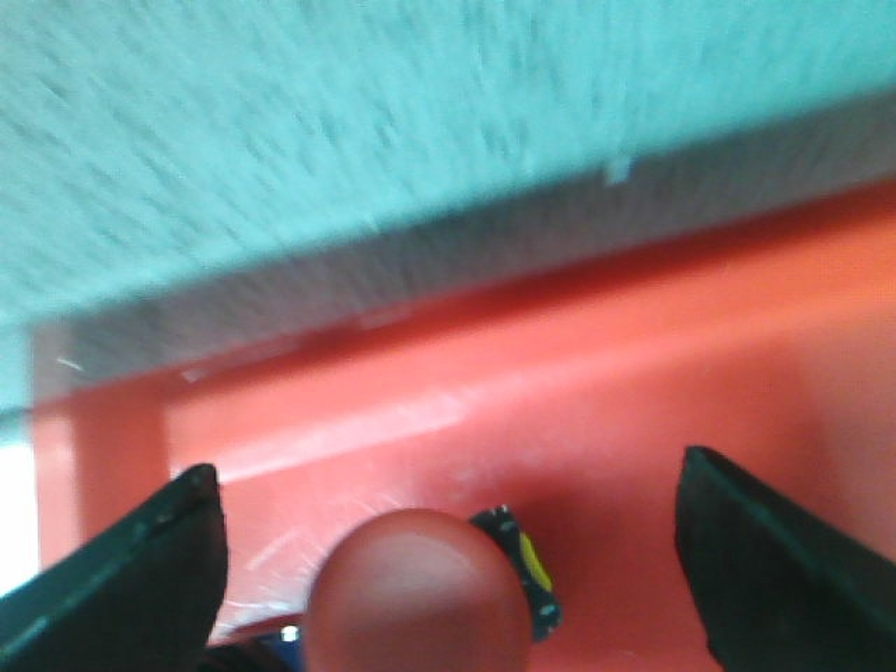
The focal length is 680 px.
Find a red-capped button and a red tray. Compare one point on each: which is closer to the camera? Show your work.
Red-capped button: at (406, 588), depth ≈ 10.3 cm
Red tray: at (632, 392), depth ≈ 17.7 cm
Depths: 10.3 < 17.7
Closer: red-capped button
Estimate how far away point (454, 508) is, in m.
0.178
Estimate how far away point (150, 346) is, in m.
0.169
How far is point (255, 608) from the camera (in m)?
0.179
